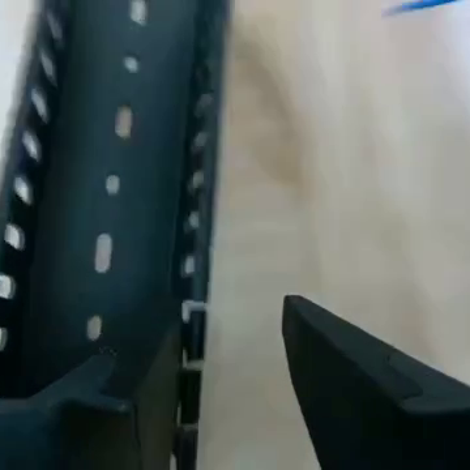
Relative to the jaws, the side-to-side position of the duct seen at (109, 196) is 4.1 centimetres left.
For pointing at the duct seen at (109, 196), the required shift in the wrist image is up.
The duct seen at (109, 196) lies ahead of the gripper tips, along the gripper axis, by 4.8 centimetres.
